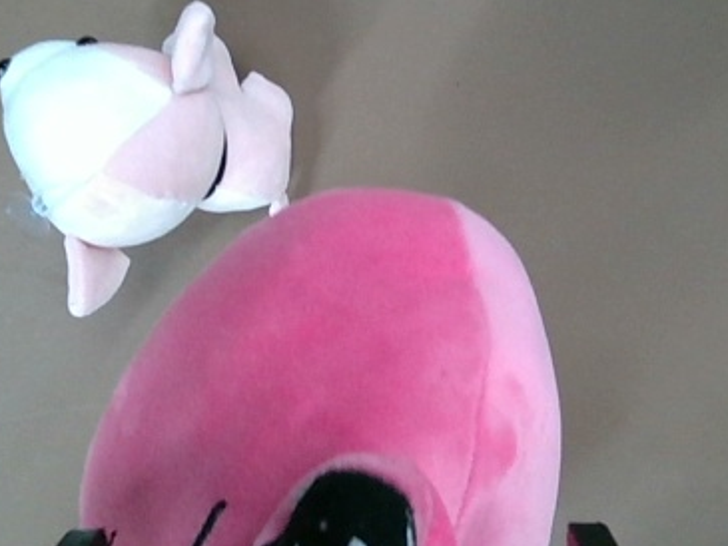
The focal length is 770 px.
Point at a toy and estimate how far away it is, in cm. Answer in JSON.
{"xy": [320, 477], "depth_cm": 15.7}
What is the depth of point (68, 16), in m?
0.496
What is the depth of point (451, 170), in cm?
53.6
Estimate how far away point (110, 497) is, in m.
0.180
